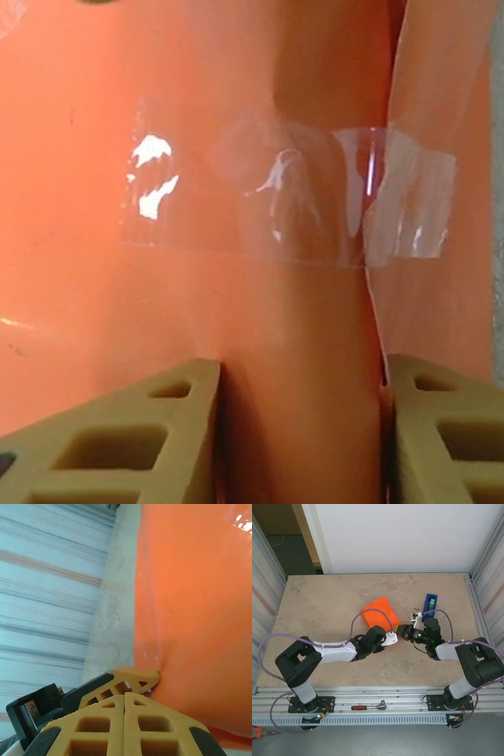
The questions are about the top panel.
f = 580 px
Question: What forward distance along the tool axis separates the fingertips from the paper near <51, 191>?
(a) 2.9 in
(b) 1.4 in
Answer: b

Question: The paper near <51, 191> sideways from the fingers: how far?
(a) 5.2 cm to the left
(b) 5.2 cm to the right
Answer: a

